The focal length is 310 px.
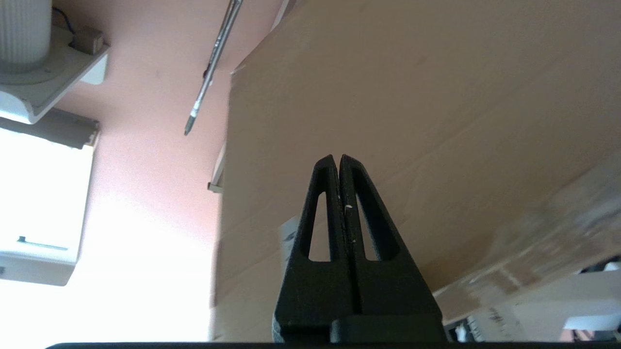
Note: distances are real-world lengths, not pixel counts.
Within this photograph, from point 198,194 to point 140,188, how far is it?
0.801ft

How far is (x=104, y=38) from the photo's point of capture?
964mm

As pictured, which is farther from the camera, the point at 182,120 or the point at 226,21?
the point at 182,120

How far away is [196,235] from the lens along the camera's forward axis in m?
1.563

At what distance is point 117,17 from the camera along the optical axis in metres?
0.929

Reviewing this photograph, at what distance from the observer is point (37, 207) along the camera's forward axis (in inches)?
54.34

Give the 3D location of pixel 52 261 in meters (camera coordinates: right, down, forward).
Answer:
(-1.302, 0.419, 1.561)

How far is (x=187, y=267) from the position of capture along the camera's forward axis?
1.710 meters

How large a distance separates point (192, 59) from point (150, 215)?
0.800m

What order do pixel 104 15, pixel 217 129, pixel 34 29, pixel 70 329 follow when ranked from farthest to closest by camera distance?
1. pixel 70 329
2. pixel 217 129
3. pixel 104 15
4. pixel 34 29

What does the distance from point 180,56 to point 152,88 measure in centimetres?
16.6

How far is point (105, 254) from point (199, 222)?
1.845ft

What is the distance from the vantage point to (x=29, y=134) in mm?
1013

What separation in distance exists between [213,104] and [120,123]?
36.5cm

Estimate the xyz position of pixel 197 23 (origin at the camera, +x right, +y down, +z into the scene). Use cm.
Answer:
(-35.4, -48.0, 96.2)

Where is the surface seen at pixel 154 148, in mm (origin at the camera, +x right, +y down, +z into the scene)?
(-625, -116, 1243)

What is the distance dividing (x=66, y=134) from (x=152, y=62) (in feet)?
1.285

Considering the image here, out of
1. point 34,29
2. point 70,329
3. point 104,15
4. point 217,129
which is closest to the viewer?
point 34,29

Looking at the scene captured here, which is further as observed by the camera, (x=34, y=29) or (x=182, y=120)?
(x=182, y=120)

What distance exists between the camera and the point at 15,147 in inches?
46.56

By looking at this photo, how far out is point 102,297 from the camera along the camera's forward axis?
181.8cm

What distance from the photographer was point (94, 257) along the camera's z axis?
1609 mm
